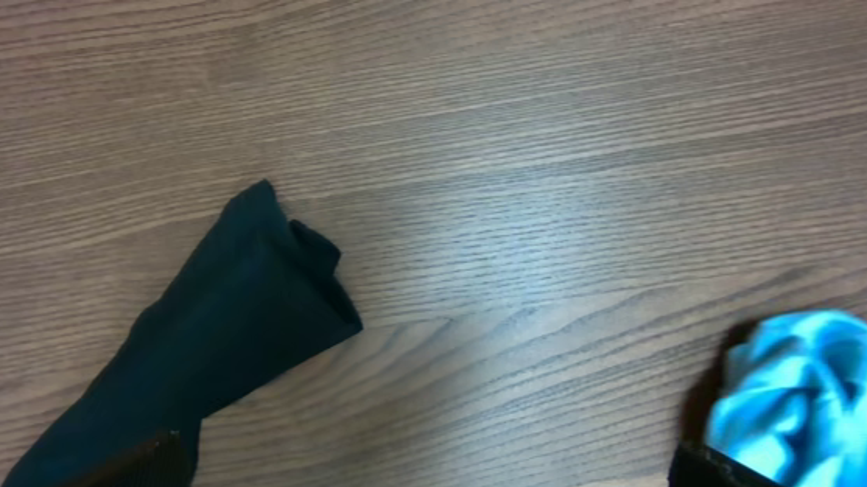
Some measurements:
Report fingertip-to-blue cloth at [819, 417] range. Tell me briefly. Roughly 297 mm.
